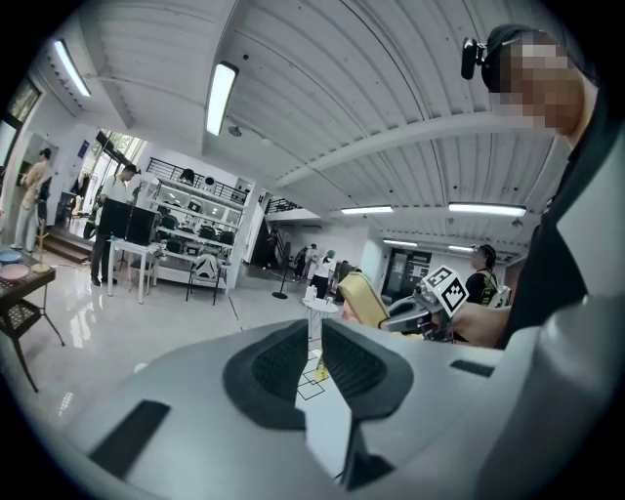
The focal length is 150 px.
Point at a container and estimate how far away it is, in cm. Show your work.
Location: (363, 298)
Edge pixels: (350, 309), (375, 293)
Span in the image = √((375 − 350)² + (309 − 293)²) = 30 px
Actual span ≈ 6.2 cm
Distance = focal length × actual span / span in the image = 150 × 6.2 / 30 = 31.0 cm
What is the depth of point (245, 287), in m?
3.369
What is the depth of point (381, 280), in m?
4.725
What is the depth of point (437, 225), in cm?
319.6
